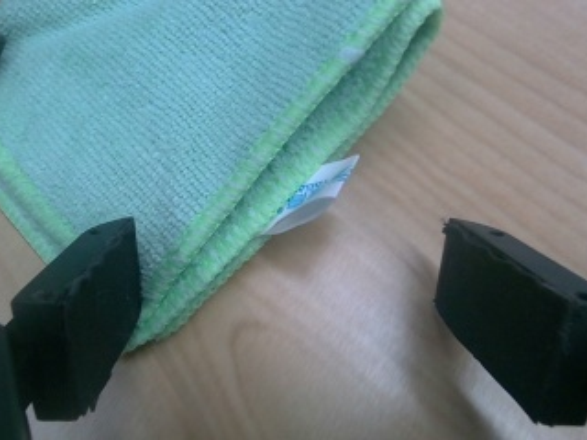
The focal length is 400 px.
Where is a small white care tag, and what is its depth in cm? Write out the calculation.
Pixel: (316, 195)
Endpoints: (277, 234), (357, 154)
Size in the image = sqrt((357 - 277)^2 + (234 - 154)^2) = 113 px
Physical size ≈ 2.5 cm
Depth = focal length * physical size / size in the image = 400 * 2.5 / 113 = 8.8 cm
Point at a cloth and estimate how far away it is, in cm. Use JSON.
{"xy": [158, 110], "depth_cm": 10.0}
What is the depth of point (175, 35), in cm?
10.3
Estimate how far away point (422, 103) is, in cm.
13.1
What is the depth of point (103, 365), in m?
0.071
